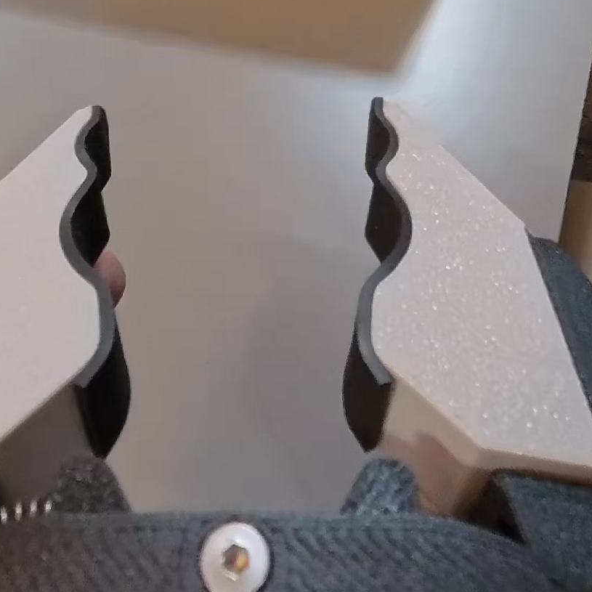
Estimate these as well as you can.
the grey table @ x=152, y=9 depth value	29.7 centimetres
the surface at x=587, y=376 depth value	7.8 centimetres
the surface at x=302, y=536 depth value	5.9 centimetres
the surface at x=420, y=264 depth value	9.0 centimetres
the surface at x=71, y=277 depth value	8.3 centimetres
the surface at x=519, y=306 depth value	8.5 centimetres
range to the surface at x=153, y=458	19.1 centimetres
